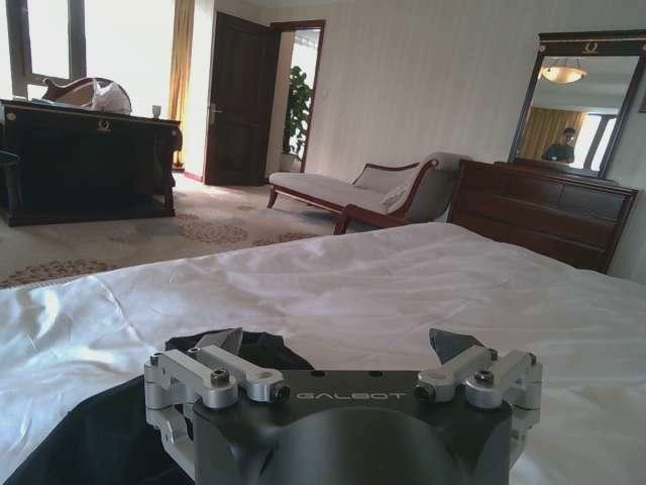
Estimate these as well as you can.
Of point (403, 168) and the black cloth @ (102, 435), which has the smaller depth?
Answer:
black cloth @ (102, 435)
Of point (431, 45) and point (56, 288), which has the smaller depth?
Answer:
point (56, 288)
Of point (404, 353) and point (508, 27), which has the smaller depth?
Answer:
point (404, 353)
